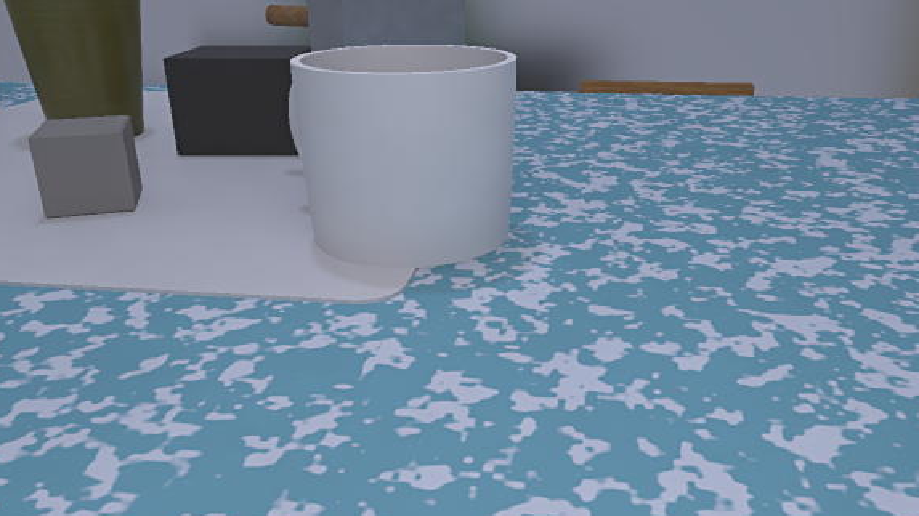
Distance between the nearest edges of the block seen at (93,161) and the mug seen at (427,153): 7.9 centimetres
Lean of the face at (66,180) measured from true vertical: 0°
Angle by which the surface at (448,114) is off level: 89°
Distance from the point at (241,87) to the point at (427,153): 22.9 centimetres
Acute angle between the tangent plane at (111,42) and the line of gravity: 7°
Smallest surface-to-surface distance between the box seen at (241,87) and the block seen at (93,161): 7.4 centimetres
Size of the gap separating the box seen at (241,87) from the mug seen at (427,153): 9.7 centimetres
